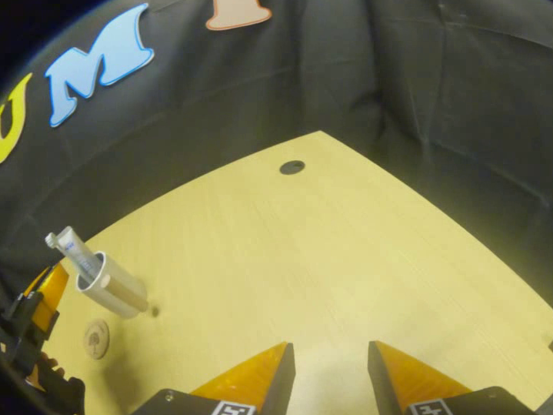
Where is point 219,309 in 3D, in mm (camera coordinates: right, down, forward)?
(-85, 153, 306)

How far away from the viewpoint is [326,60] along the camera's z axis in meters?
0.558

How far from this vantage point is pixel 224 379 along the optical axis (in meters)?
0.089

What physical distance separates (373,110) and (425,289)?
0.623 meters

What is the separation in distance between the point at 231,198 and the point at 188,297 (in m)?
0.249

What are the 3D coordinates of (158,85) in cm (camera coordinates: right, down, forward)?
(-29.9, -33.2, 47.3)

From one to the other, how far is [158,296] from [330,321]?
279mm

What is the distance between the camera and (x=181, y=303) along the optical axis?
329mm

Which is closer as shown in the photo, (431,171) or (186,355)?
(186,355)

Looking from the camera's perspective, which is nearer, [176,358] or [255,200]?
[176,358]

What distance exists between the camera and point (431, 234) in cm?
31.8

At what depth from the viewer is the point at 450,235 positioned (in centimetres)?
30.6

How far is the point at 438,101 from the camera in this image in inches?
16.06

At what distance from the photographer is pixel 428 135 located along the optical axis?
1.543 feet

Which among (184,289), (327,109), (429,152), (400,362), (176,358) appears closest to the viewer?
(400,362)

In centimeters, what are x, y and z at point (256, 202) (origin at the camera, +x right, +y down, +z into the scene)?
(-3.9, -1.2, 47.9)

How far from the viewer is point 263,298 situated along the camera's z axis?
30.6 cm

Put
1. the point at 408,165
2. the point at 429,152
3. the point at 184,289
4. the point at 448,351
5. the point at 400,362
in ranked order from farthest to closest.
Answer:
the point at 408,165 > the point at 429,152 > the point at 184,289 > the point at 448,351 > the point at 400,362

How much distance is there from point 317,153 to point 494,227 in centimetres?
44.9

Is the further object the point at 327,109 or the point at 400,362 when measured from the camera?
the point at 327,109

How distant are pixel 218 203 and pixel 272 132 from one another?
11.10 inches

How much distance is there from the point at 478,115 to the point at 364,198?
1.012ft

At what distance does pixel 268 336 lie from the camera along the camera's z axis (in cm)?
26.0
